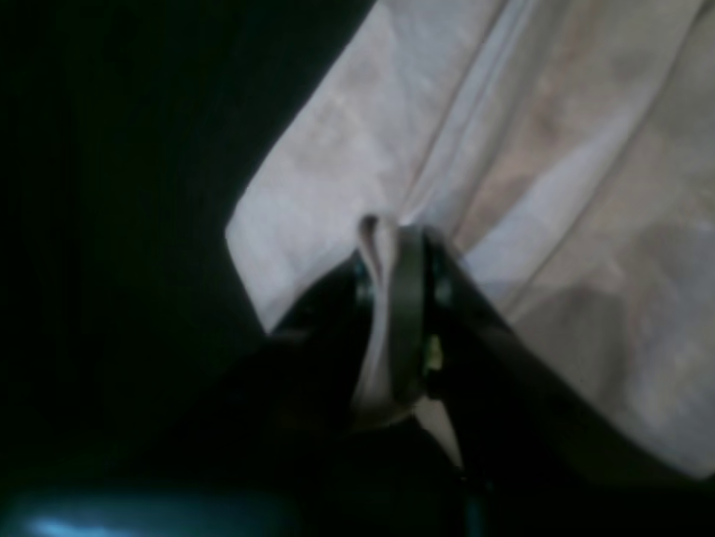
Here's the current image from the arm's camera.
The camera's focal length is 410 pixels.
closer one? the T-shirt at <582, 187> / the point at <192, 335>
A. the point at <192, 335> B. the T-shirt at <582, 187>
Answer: B.
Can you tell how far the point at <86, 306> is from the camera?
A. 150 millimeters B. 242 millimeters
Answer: B.
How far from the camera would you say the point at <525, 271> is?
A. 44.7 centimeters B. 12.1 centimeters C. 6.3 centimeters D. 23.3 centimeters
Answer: B.
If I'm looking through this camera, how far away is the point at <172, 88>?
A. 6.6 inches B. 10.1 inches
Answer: A.
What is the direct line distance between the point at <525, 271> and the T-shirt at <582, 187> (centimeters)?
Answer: 2.9 centimeters
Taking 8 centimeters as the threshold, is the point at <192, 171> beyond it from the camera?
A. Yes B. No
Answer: A.
